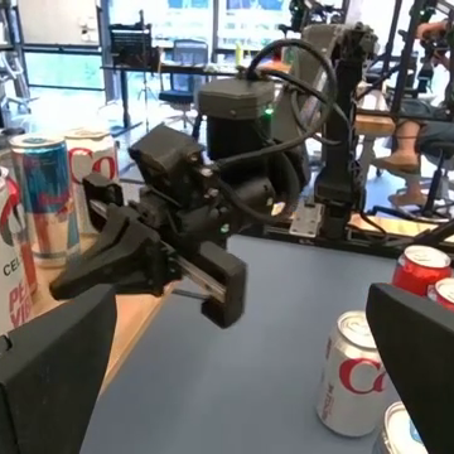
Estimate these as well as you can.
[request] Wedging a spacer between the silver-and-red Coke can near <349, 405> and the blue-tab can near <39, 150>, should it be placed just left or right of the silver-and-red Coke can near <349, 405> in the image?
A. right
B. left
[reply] B
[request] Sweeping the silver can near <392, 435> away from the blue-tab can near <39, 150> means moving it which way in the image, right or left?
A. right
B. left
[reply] A
